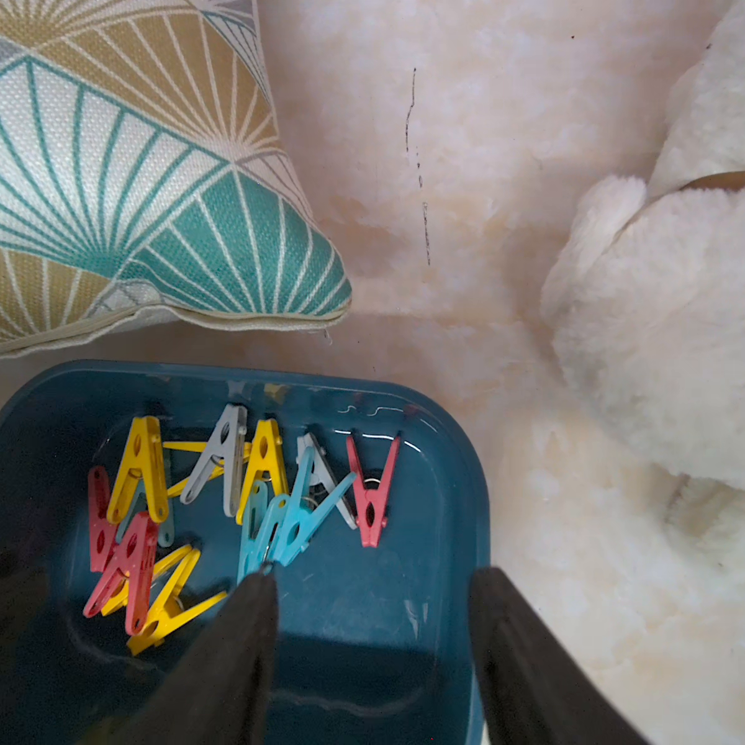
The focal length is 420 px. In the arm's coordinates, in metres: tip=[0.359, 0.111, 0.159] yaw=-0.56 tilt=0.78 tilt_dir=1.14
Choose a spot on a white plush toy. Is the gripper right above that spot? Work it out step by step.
White plush toy: at (721, 293)
Where the gripper would land: (401, 548)
Error right in the image: about 0.118 m
Error up in the image: about 0.088 m
Image right, in the arm's axes = (cos(yaw), sin(yaw)) = (cos(-0.56), sin(-0.56)) = (0.847, -0.531)
Image up, in the arm's axes = (-sin(yaw), cos(yaw)) = (0.531, 0.847)
Move = error right * image right + error up * image up = 0.118 * (0.847, -0.531) + 0.088 * (0.531, 0.847) = (0.147, 0.012) m
Goal = tip + move = (0.359, 0.111) + (0.147, 0.012) = (0.506, 0.123) m
Distance to move = sqrt(0.147^2 + 0.012^2) = 0.147 m
Lined up (within 0.02 m)? 0.147 >= 0.02, so no
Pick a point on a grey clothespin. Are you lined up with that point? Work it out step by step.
Grey clothespin: at (308, 443)
Where the gripper would land: (401, 548)
Error right in the image: about -0.053 m
Error up in the image: about 0.052 m
Image right, in the arm's axes = (cos(yaw), sin(yaw)) = (cos(-0.56), sin(-0.56)) = (0.847, -0.531)
Image up, in the arm's axes = (-sin(yaw), cos(yaw)) = (0.531, 0.847)
Move = error right * image right + error up * image up = -0.053 * (0.847, -0.531) + 0.052 * (0.531, 0.847) = (-0.017, 0.072) m
Goal = tip + move = (0.359, 0.111) + (-0.017, 0.072) = (0.342, 0.183) m
Distance to move = sqrt((-0.017)^2 + 0.072^2) = 0.074 m
Lined up (within 0.02 m)? 0.074 >= 0.02, so no
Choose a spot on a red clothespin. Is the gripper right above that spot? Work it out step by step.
Red clothespin: at (370, 498)
Where the gripper would land: (401, 548)
Error right in the image: about -0.017 m
Error up in the image: about 0.025 m
Image right, in the arm's axes = (cos(yaw), sin(yaw)) = (cos(-0.56), sin(-0.56)) = (0.847, -0.531)
Image up, in the arm's axes = (-sin(yaw), cos(yaw)) = (0.531, 0.847)
Move = error right * image right + error up * image up = -0.017 * (0.847, -0.531) + 0.025 * (0.531, 0.847) = (-0.001, 0.030) m
Goal = tip + move = (0.359, 0.111) + (-0.001, 0.030) = (0.358, 0.141) m
Distance to move = sqrt((-0.001)^2 + 0.030^2) = 0.030 m
Lined up (within 0.02 m)? 0.030 >= 0.02, so no
